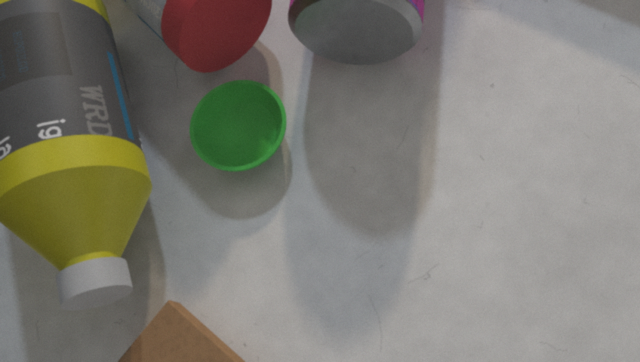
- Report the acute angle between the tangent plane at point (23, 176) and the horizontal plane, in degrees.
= 6
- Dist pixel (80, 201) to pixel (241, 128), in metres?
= 0.093
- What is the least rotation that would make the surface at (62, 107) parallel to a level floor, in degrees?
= 28
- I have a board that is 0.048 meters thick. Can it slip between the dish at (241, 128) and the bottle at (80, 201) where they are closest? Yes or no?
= No
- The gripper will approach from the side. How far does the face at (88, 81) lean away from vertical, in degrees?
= 41
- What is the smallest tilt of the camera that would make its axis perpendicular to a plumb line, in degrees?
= 70
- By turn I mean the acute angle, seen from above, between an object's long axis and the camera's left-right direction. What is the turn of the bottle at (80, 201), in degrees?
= 70
